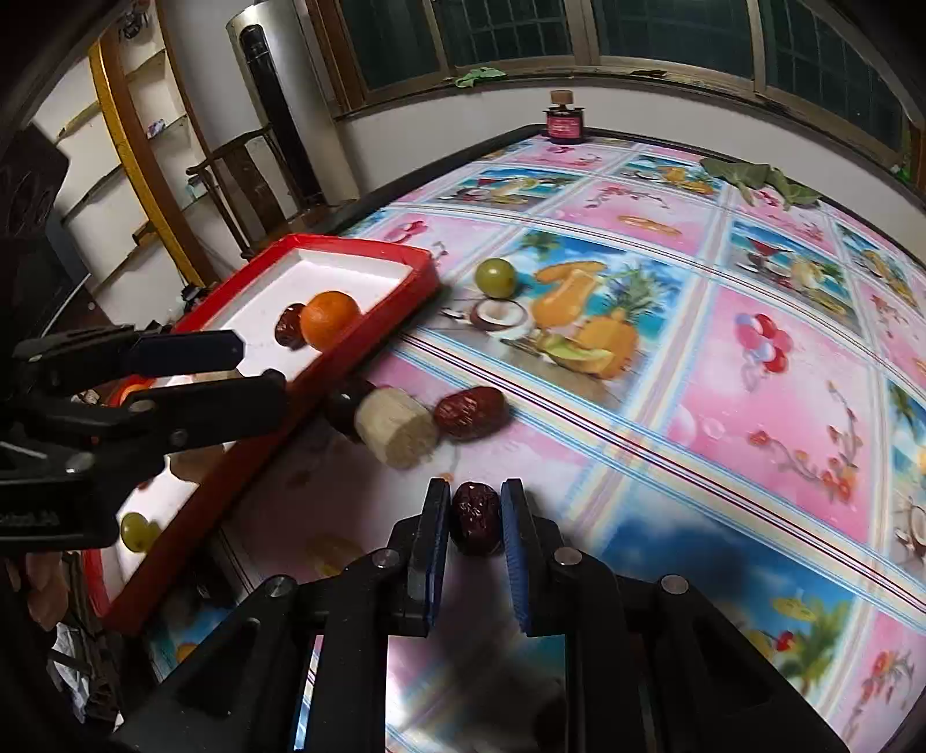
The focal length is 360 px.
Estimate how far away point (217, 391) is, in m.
0.080
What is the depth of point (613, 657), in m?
0.046
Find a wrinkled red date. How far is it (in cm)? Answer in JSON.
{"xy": [477, 516], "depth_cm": 11.2}
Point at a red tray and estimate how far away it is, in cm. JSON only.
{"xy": [370, 341], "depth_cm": 17.9}
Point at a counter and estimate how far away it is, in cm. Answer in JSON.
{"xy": [665, 418], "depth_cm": 13.7}
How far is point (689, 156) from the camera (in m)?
0.354
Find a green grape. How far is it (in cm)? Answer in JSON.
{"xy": [496, 279], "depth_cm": 19.5}
